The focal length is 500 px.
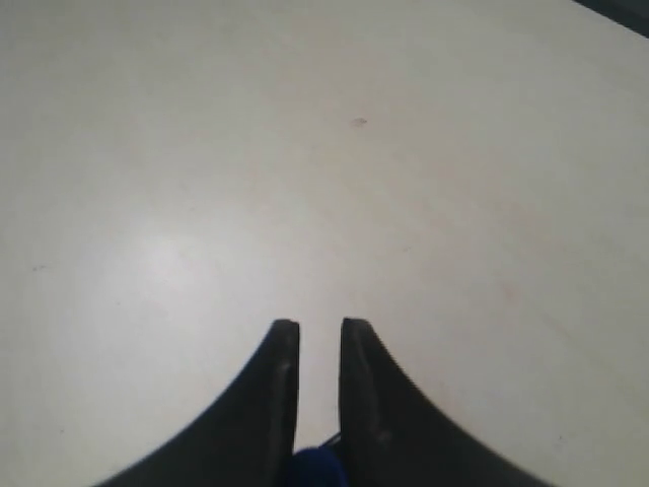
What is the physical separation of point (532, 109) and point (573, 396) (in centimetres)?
17.0

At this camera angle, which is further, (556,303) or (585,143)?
(585,143)

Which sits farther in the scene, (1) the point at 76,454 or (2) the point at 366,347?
(1) the point at 76,454

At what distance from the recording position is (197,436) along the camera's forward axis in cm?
7.0

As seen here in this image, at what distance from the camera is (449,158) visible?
0.286m

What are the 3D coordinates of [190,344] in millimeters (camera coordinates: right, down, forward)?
(-64, 58, 240)

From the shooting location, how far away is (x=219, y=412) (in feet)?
0.254

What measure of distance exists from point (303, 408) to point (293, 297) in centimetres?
5.4

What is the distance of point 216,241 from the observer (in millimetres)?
274

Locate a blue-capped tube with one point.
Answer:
(313, 471)

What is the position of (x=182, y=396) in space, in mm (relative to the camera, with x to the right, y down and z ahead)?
(-63, 78, 225)

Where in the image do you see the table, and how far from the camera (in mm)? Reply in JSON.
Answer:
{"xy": [305, 152], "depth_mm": 305}

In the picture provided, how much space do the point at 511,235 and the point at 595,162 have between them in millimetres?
68

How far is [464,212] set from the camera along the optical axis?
26.2cm

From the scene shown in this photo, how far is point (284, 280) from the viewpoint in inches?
9.97

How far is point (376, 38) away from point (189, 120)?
0.481ft

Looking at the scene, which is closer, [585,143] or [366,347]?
[366,347]

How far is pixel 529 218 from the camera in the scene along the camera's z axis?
25.5 cm

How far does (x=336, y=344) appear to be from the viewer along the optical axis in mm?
229
